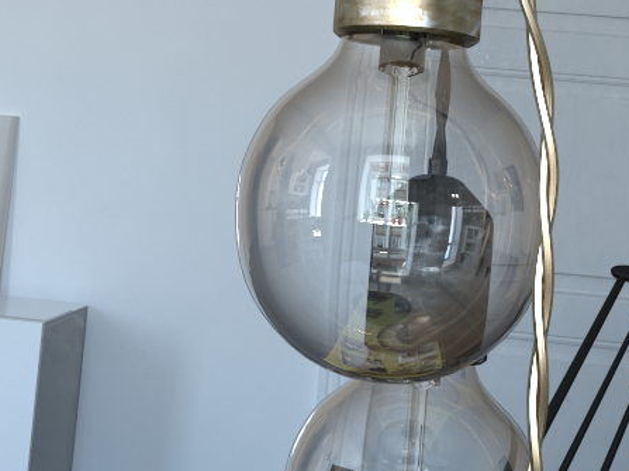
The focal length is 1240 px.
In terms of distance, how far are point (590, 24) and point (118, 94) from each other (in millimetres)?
1332

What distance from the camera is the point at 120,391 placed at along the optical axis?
11.4ft

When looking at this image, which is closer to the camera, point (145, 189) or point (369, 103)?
point (369, 103)

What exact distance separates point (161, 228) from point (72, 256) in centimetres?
26

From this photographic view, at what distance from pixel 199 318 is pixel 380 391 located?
313 cm

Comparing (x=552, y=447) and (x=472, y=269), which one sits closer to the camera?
(x=472, y=269)

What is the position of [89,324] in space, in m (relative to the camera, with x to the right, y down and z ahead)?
(-0.63, 0.25, 3.46)

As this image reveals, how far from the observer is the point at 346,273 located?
27 centimetres

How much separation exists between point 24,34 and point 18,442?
119cm

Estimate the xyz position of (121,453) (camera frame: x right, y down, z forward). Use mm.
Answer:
(-532, 596, 3468)

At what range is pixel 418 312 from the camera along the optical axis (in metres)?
0.27

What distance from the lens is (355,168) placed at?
0.27m

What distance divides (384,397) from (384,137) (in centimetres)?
11

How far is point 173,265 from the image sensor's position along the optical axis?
346cm

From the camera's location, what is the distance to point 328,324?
28 cm

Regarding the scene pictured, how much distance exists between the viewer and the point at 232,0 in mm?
3440

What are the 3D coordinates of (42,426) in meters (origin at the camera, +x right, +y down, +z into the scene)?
(-1.77, 1.24, 8.16)

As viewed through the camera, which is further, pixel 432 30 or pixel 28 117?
pixel 28 117

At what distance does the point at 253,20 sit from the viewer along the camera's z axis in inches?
135

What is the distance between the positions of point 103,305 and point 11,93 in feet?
2.15

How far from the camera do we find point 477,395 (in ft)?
1.18
